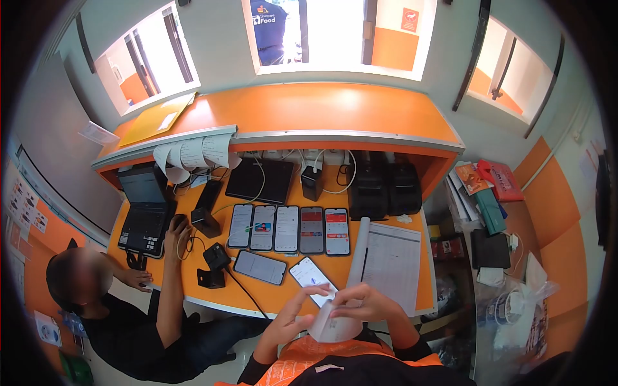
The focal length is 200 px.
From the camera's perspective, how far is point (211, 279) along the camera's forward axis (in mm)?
522

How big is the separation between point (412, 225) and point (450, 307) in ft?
2.899

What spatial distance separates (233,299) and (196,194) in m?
0.462

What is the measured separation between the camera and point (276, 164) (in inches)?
27.90

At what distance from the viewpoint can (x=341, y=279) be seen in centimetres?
55.2

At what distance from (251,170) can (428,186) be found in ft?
2.103

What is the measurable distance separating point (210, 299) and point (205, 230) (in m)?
0.242

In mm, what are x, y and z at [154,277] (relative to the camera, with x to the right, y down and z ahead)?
(-1041, 522, 966)

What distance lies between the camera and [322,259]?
59.5 centimetres

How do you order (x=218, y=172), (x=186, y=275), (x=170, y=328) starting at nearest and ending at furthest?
(x=170, y=328) → (x=186, y=275) → (x=218, y=172)

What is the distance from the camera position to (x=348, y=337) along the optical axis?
1.010 feet

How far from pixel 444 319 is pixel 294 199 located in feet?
4.001

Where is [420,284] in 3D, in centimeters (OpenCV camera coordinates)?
(35.5, 26.8, 51.9)

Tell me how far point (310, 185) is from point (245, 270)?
0.375 m

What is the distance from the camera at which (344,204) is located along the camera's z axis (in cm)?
69.7

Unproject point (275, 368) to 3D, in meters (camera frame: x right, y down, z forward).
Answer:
(-0.056, 0.287, 0.243)

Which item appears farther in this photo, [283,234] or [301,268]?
[283,234]

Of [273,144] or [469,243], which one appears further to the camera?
[469,243]

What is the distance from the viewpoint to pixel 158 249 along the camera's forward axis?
59.9 cm

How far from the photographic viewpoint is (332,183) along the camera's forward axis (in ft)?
2.445

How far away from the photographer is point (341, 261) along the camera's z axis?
1.933ft

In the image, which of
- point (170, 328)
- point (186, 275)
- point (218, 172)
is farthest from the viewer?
point (218, 172)

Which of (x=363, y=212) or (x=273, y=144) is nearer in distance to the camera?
(x=273, y=144)
